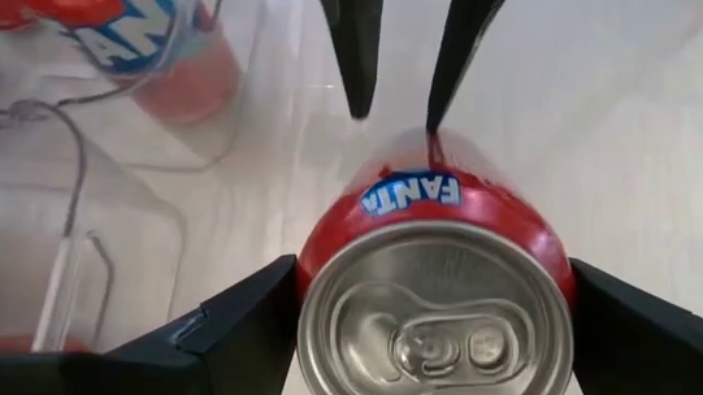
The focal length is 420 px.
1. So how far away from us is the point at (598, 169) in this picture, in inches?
10.1 inches
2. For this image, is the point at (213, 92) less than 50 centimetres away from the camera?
yes
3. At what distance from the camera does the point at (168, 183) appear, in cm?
27.1 centimetres
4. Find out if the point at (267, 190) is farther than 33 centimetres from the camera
no
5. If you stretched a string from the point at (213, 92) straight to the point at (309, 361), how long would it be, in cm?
20.8 centimetres
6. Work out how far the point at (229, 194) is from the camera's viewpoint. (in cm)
26.7 centimetres
